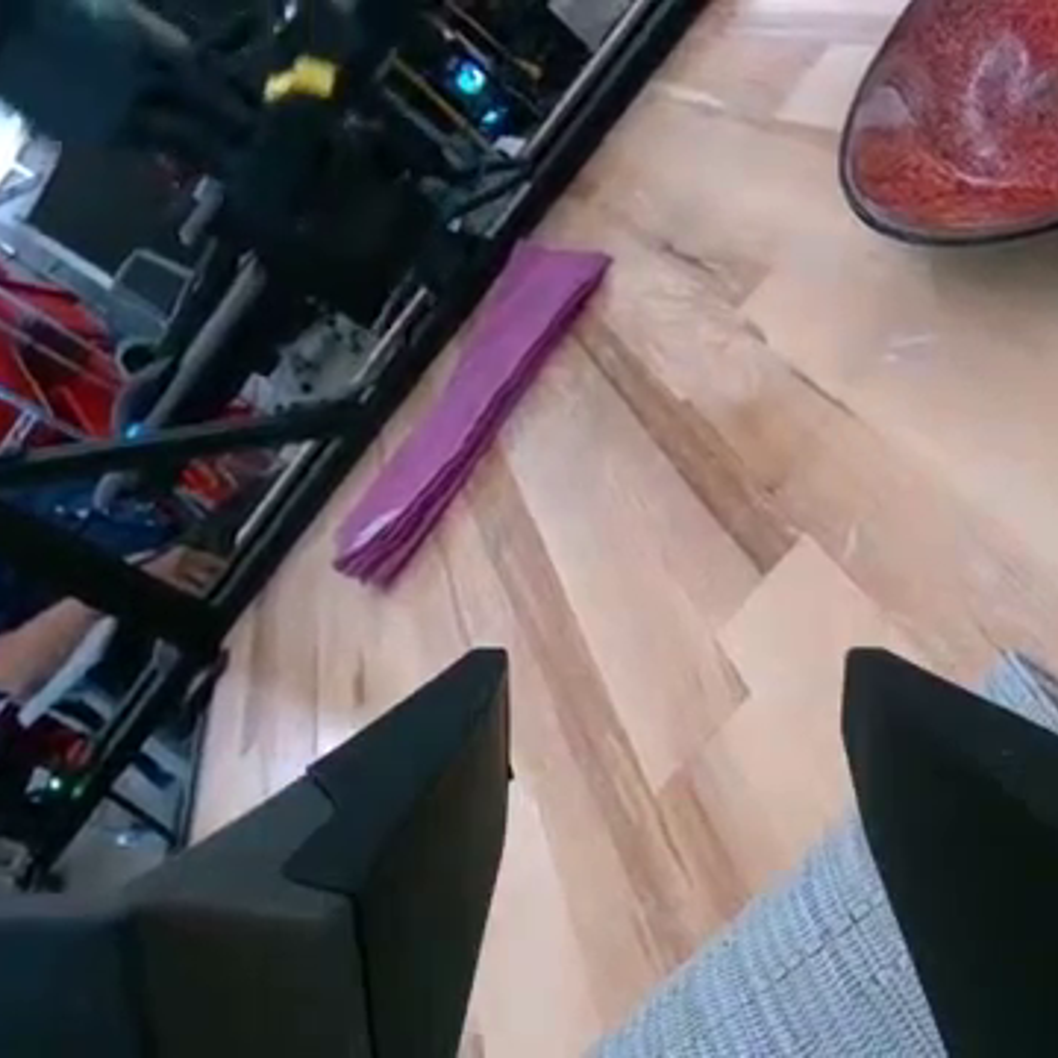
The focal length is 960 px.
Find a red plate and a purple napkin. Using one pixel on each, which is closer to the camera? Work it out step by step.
Red plate: at (1044, 104), depth ≈ 30.3 cm
Purple napkin: at (548, 283), depth ≈ 59.9 cm
Depths: 30.3 < 59.9
Closer to the camera: red plate
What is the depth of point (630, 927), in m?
0.269
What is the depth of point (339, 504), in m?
0.729
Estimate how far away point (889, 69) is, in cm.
35.6
